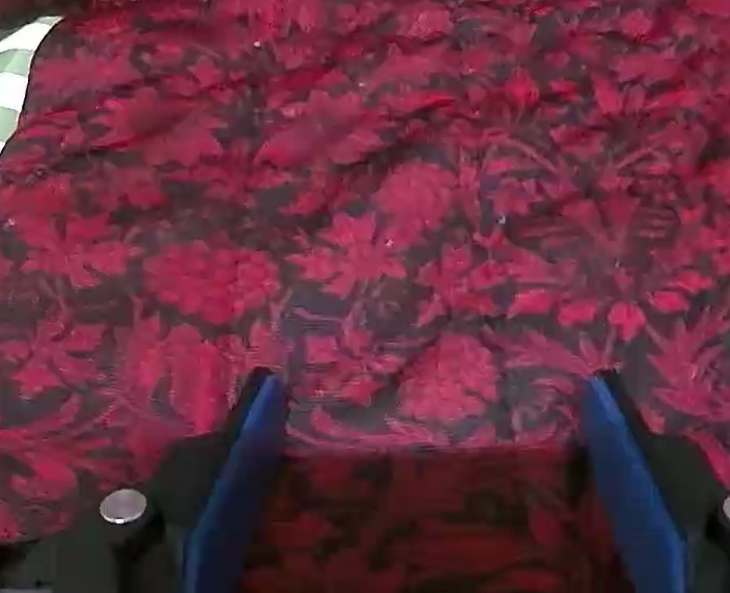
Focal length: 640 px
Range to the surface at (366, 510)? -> About 4.3 inches
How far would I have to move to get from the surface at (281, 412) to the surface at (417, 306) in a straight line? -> About 1.4 inches
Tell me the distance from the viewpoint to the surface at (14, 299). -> About 4.8 inches
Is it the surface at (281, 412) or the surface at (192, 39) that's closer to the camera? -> The surface at (281, 412)
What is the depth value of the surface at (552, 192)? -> About 5.5 inches
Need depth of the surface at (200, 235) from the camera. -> About 5.3 inches
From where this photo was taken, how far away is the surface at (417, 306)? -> About 5.0 inches
